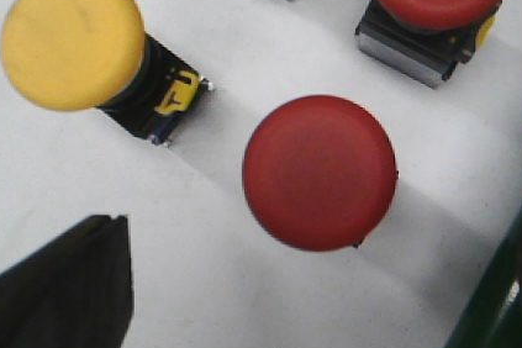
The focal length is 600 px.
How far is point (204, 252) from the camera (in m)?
0.219
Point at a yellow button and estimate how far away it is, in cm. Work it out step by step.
Position in the image: (73, 29)
Edge pixels: (1, 40), (143, 40)
Apparent size = 143 − 1 = 142 px
Real size ≈ 3.7 cm
Distance = focal length × real size ÷ apparent size = 600 × 3.7 ÷ 142 = 15.6 cm
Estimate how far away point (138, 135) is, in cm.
19.8
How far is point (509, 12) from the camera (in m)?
0.228
